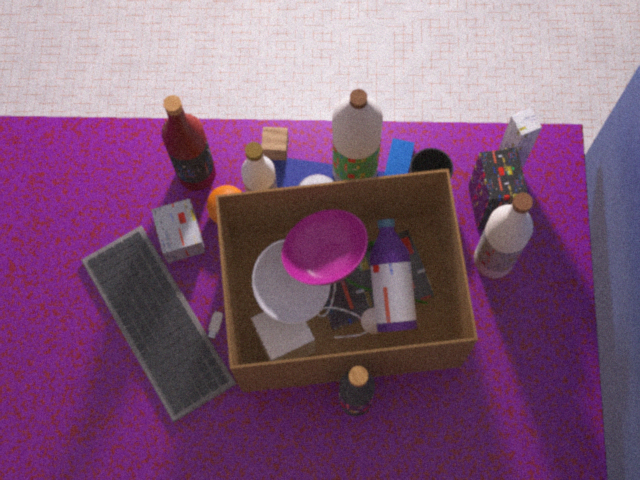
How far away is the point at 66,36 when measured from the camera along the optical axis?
109.24 inches

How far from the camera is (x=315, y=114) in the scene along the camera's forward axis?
8.804ft

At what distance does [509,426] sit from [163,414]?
62.1cm

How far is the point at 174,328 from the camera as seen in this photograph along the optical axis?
1785 millimetres

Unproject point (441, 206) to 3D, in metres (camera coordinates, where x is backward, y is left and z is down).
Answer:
(-1.756, -0.220, -0.061)

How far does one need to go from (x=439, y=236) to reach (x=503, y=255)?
0.541 ft

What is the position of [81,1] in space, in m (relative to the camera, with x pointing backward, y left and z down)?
(-2.811, 0.691, -0.691)

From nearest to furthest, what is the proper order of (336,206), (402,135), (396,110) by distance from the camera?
(336,206)
(402,135)
(396,110)

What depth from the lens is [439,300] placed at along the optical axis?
1.806 metres

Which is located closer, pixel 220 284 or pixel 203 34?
pixel 220 284

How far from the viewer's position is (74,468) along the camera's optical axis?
5.642 feet

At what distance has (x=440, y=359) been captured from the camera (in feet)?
5.507

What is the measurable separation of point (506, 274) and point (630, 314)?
23.3 cm

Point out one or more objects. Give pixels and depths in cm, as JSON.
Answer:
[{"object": "cube", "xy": [275, 143], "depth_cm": 186.4}, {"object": "keyboard", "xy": [158, 324], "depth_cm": 178.8}]

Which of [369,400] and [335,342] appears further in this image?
[335,342]

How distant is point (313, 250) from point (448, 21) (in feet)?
4.316

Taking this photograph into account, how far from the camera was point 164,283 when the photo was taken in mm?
1810

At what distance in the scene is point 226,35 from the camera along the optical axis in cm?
276.8
